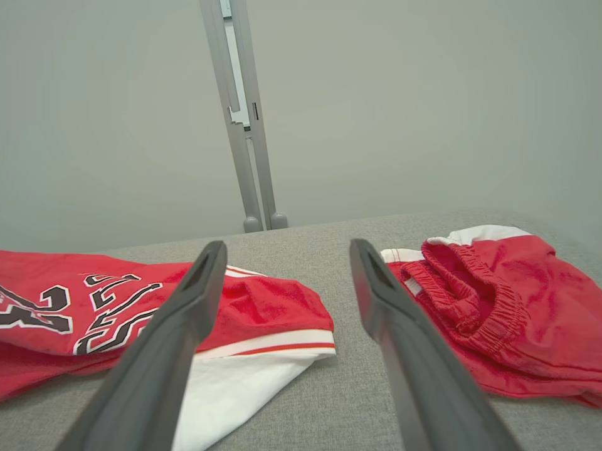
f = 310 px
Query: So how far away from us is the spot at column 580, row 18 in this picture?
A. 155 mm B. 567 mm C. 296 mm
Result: B
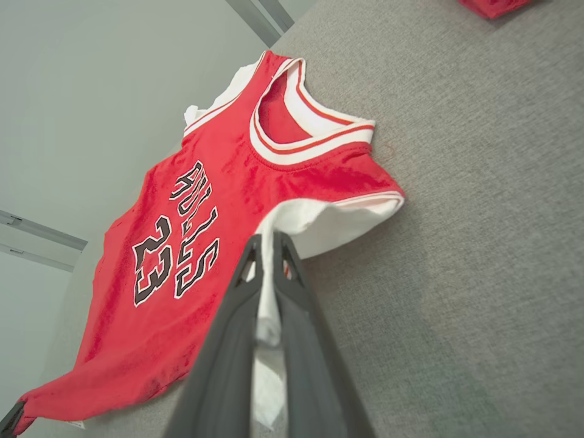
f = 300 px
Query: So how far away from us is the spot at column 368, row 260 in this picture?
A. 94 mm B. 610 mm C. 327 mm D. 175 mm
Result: D
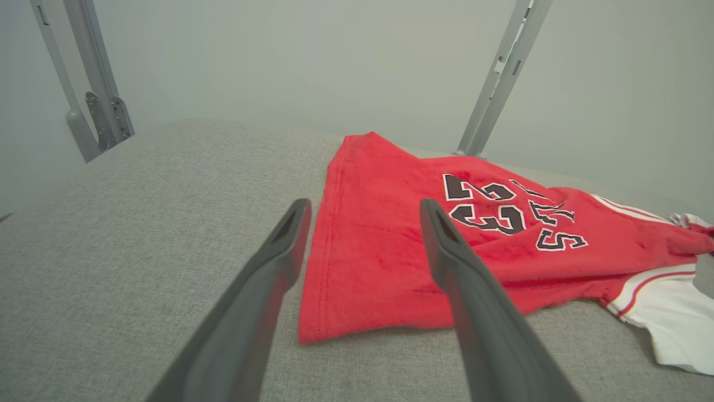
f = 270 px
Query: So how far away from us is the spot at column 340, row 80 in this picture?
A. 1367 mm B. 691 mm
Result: B
